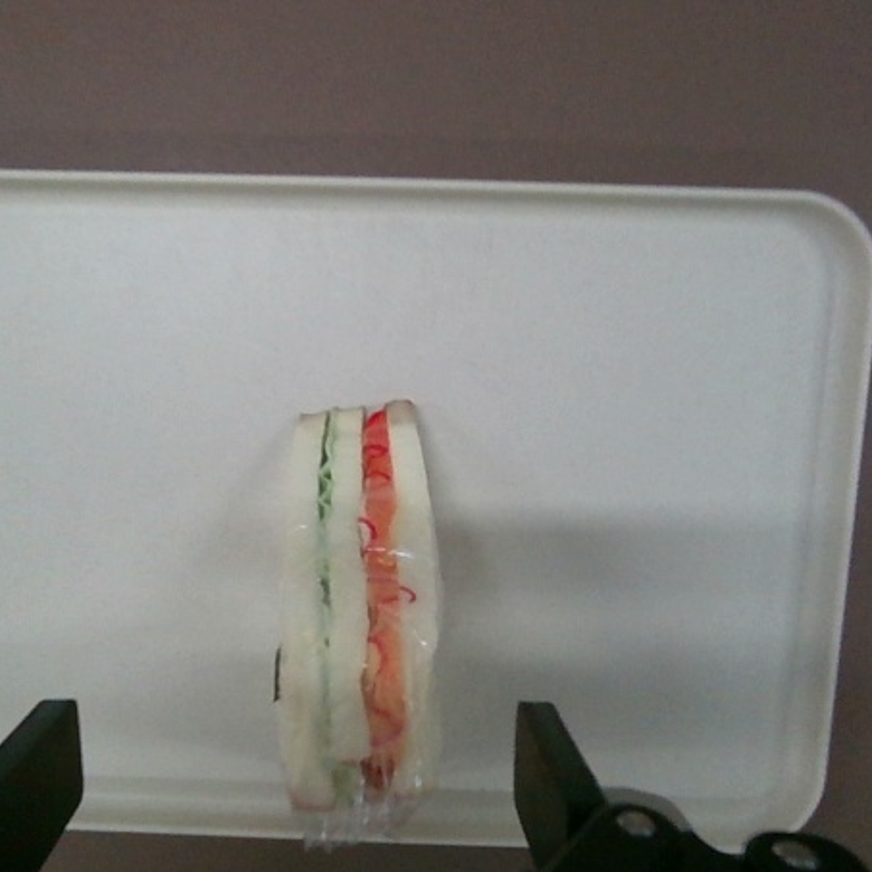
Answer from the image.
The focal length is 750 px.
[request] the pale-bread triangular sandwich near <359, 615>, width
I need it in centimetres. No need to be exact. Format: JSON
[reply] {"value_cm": 5}
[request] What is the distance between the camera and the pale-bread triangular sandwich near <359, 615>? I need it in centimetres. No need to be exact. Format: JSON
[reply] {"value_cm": 24}
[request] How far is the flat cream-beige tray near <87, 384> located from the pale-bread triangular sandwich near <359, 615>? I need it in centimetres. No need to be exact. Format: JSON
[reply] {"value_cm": 15}
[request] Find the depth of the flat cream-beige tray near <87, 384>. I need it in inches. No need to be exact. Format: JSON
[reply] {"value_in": 12}
